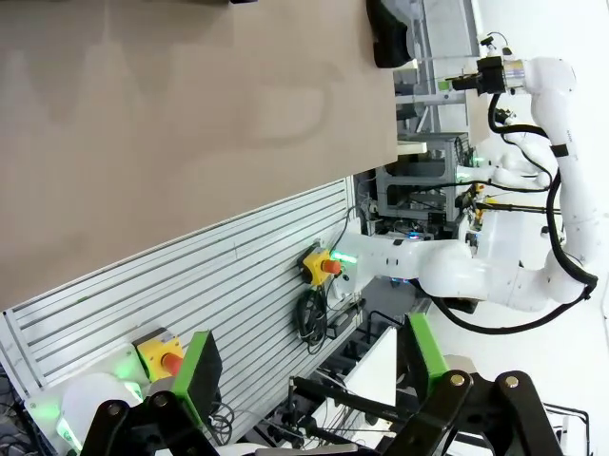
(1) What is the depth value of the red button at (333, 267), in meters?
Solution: That's 0.894 m.
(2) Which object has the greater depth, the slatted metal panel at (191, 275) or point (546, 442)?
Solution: That's the slatted metal panel at (191, 275).
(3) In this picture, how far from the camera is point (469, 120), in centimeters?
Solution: Estimated at 211.7 cm.
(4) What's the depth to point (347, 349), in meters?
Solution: Depth: 2.706 m.
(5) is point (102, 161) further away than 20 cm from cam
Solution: yep
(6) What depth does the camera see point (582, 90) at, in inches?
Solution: About 101.8 in.
